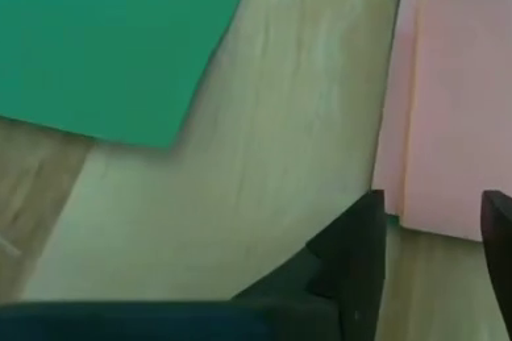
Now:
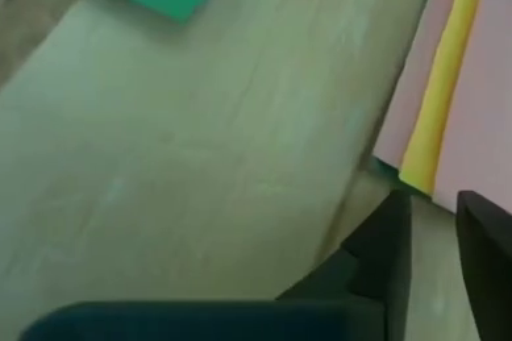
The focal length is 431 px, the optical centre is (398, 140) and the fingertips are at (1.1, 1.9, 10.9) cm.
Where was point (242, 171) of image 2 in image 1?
[253, 259]
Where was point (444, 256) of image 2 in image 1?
[477, 285]
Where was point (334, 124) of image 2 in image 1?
[331, 192]
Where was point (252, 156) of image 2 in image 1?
[257, 244]
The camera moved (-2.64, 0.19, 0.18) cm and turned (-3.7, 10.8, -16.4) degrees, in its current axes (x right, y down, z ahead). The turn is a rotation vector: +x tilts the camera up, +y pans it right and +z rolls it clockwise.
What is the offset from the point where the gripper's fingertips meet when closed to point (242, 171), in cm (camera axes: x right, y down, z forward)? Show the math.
Match in image 1: (253, 259)
Lens distortion: small
Corrected for the turn = (253, 259) rotated by (3.7, -10.8, 16.4) degrees = (132, 178)
Parallax in x = 132 − 242 = -110 px
Pixels from centre = 132 − 398 = -266 px
Depth = (focal length × move right − pixels from centre × move ahead) ÷ parallax = (431 × (-2.64) − (-266) × 0.18) ÷ (-110) = (-1137.84 − (-47.88)) ÷ (-110) = -1089.96 ÷ (-110) = 9.9 cm
Right of the camera = (x − centre x) × depth ÷ focal length = (242 − 398) × 9.9 ÷ 431 = -3.6 cm
Down from the camera = (y − centre y) × depth ÷ focal length = (171 − 140) × 9.9 ÷ 431 = 0.7 cm
Offset = (right, down, depth) − fingertips = (-3.6, 0.7, 9.9) − (1.1, 1.9, 10.9) = (-4.7, -1.2, -1.0) cm
Between the fingers? maybe
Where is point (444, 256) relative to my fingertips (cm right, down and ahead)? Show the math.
Match in image 1: (477, 285)
Lens distortion: small
Corrected for the turn = (477, 285) rotated by (3.7, -10.8, 16.4) degrees = (356, 258)
Parallax in x = 356 − 444 = -88 px
Pixels from centre = 356 − 398 = -42 px
Depth = (focal length × move right − pixels from centre × move ahead) ÷ parallax = (431 × (-2.64) − (-42) × 0.18) ÷ (-88) = (-1137.84 − (-7.56)) ÷ (-88) = -1130.28 ÷ (-88) = 12.8 cm
Right of the camera = (x − centre x) × depth ÷ focal length = (444 − 398) × 12.8 ÷ 431 = 1.4 cm
Down from the camera = (y − centre y) × depth ÷ focal length = (256 − 140) × 12.8 ÷ 431 = 3.4 cm
Offset = (right, down, depth) − fingertips = (1.4, 3.4, 12.8) − (1.1, 1.9, 10.9) = (0.3, 1.5, 1.9) cm
Between the fingers? no
